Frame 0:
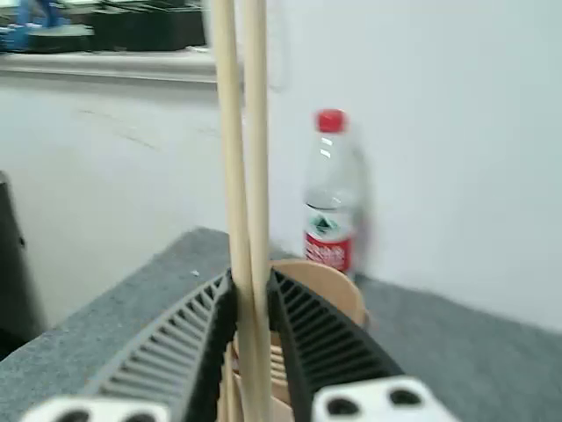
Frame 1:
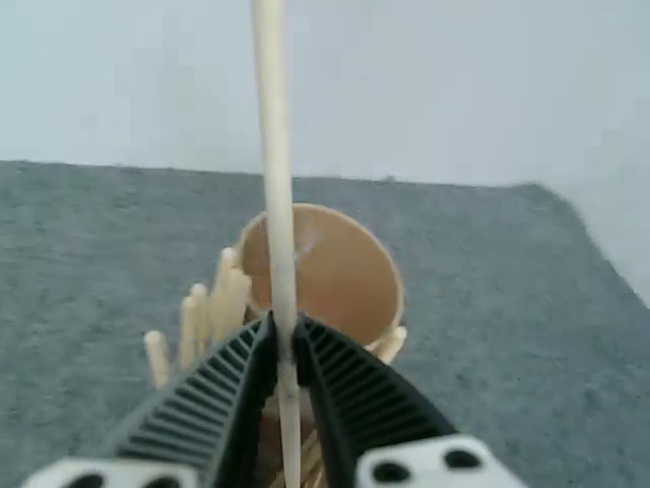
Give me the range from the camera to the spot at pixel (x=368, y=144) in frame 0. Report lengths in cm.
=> approx. 47.9 cm
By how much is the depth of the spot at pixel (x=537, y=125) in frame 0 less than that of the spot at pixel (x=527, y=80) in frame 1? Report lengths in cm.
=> 6.0 cm
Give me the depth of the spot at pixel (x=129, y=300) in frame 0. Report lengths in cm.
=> approx. 53.4 cm
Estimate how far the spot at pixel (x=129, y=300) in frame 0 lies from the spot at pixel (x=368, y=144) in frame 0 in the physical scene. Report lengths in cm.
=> approx. 36.9 cm
